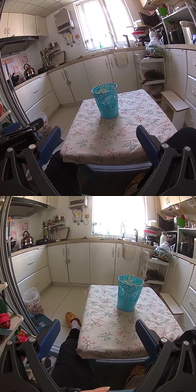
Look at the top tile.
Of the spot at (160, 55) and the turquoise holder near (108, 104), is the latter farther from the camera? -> No.
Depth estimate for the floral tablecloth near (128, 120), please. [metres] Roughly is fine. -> 0.42 metres.
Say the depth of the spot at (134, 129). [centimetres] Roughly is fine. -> 36 centimetres.
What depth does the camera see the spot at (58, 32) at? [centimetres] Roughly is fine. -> 142 centimetres.
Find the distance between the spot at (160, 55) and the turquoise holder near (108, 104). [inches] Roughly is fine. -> 36 inches.
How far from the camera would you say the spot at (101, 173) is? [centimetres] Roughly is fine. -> 54 centimetres.
